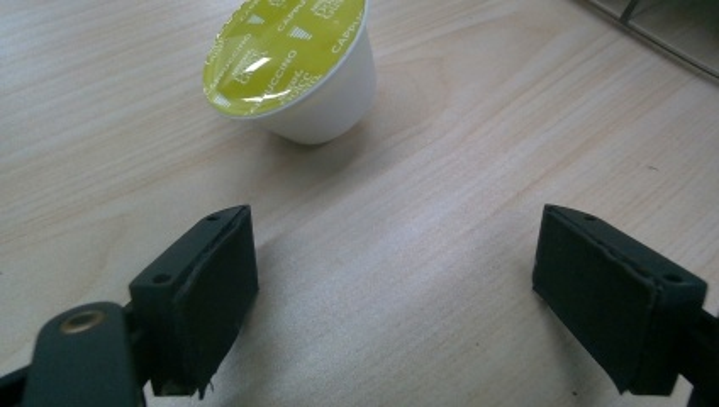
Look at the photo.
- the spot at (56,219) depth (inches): 4.7
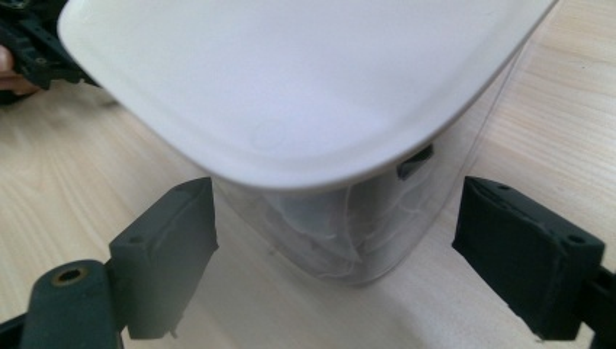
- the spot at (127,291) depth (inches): 2.5
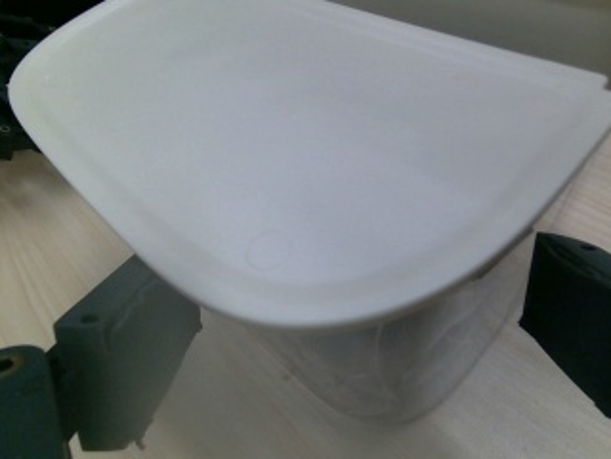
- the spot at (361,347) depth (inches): 4.0
